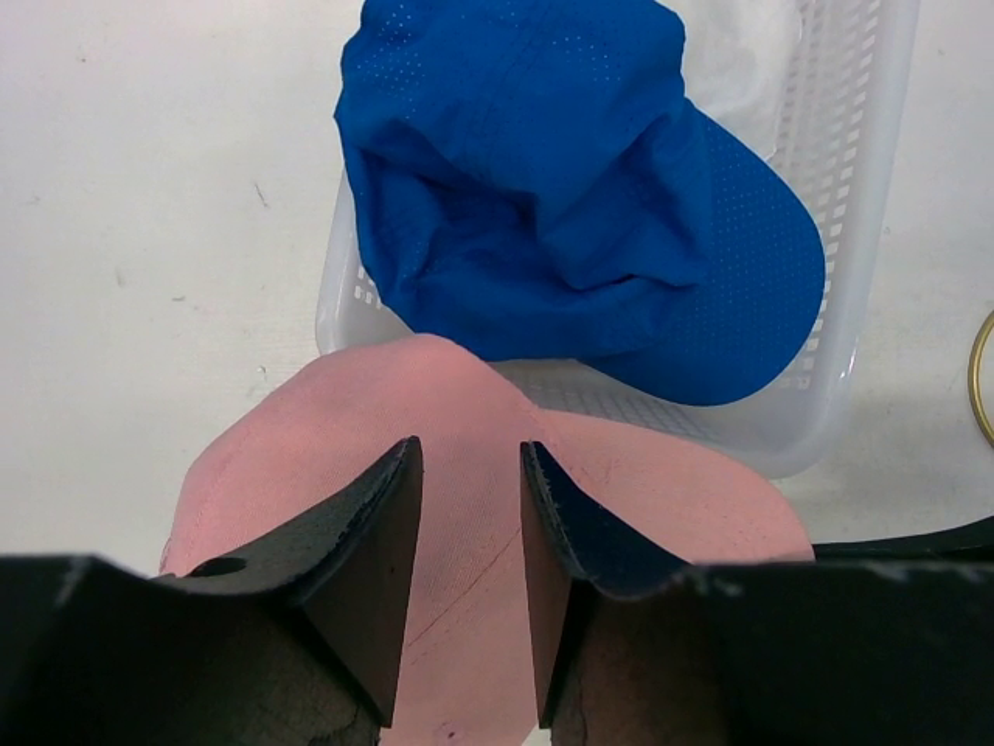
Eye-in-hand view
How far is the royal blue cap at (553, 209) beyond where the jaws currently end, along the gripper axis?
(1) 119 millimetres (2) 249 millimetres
1
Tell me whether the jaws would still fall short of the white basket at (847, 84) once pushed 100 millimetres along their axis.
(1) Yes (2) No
1
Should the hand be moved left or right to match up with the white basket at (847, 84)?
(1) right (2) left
1
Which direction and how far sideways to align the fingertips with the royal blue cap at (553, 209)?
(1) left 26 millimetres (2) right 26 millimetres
2
